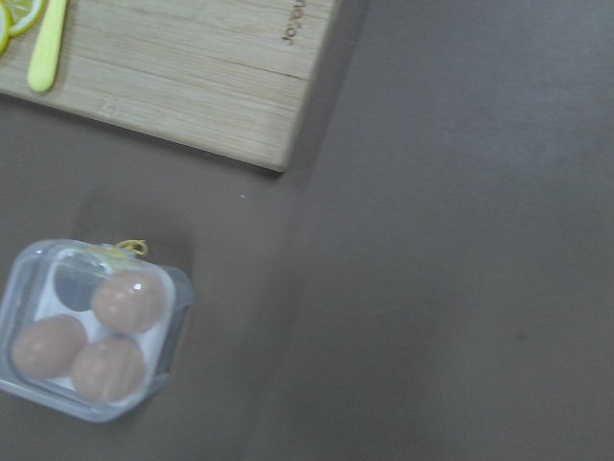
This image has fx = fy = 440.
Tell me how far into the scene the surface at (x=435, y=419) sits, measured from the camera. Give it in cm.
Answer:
29.2 cm
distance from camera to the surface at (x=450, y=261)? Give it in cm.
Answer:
29.8 cm
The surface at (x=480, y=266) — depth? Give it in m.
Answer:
0.295 m
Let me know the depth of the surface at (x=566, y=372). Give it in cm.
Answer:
28.0 cm
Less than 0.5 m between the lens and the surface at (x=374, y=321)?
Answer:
Yes
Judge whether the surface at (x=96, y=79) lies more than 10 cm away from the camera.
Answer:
Yes
